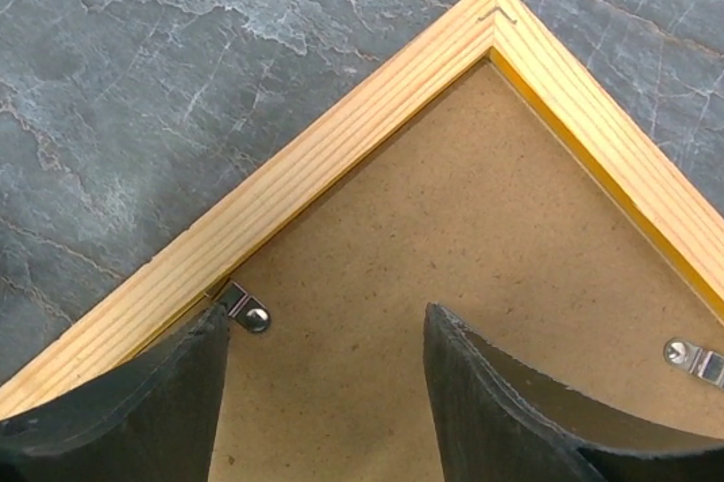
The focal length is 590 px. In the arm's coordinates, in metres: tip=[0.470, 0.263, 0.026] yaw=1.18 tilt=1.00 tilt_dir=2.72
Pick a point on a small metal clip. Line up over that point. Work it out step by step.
Small metal clip: pixel (707, 363)
Going straight down, the gripper lands at: (322, 317)
Offset right in the picture ≈ 0.105 m
Offset up in the picture ≈ -0.013 m
Picture right, in the arm's axes = (cos(yaw), sin(yaw)) = (cos(1.18), sin(1.18)) = (0.381, 0.925)
Picture up, in the arm's axes = (-sin(yaw), cos(yaw)) = (-0.925, 0.381)
Move = offset right × picture right + offset up × picture up = 0.105 × (0.381, 0.925) + (-0.013) × (-0.925, 0.381) = (0.052, 0.092) m
Goal = tip + move = (0.470, 0.263) + (0.052, 0.092) = (0.522, 0.355) m
Distance to move = √(0.052² + 0.092²) = 0.106 m
Lined up before the move (within 0.02 m)? 0.106 ≥ 0.02, so no
